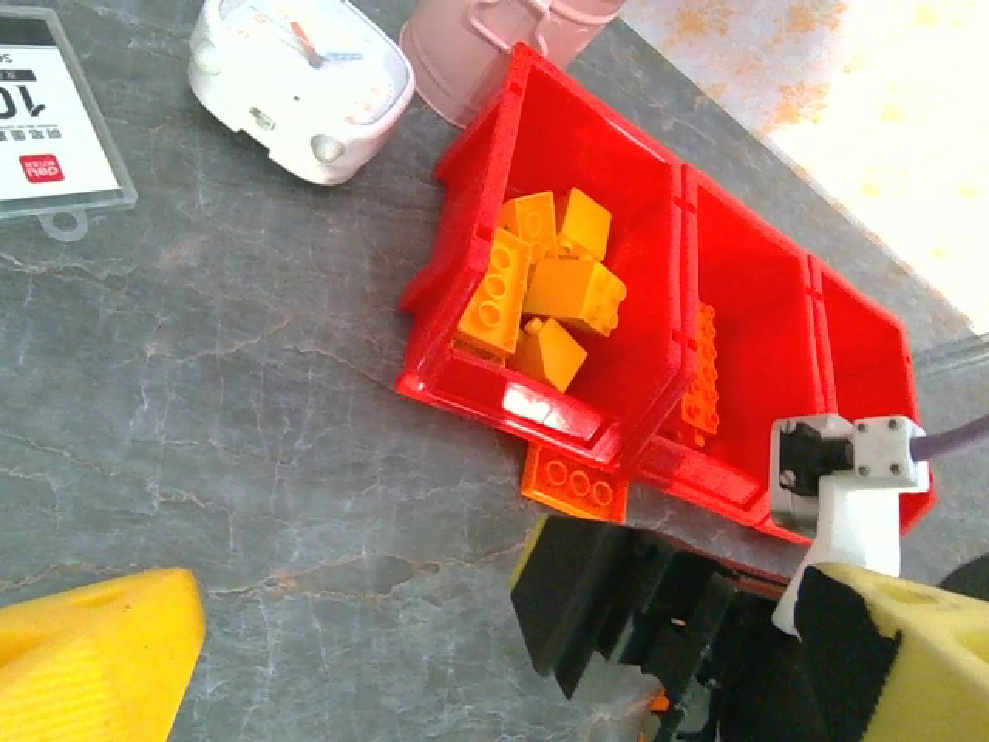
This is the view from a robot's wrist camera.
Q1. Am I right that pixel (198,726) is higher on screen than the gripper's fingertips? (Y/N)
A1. N

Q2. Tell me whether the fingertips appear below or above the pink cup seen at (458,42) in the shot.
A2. below

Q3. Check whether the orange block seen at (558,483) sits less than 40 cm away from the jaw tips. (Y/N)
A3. Y

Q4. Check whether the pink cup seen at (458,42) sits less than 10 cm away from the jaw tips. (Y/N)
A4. N

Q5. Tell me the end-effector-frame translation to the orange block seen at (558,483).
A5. right: 3.3 cm, down: 11.8 cm, forward: 19.1 cm

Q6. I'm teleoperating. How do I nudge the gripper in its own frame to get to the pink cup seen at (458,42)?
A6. left: 2.1 cm, up: 9.0 cm, forward: 30.4 cm

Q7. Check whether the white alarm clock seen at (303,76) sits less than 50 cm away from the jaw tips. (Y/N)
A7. Y

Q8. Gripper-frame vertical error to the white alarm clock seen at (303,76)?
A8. up: 7.4 cm

